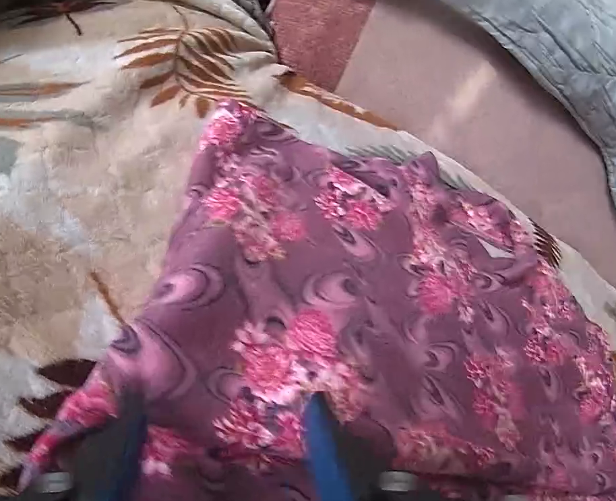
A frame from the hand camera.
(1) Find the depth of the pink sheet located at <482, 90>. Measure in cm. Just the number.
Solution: 43.3
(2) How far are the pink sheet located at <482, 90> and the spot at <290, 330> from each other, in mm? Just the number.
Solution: 412
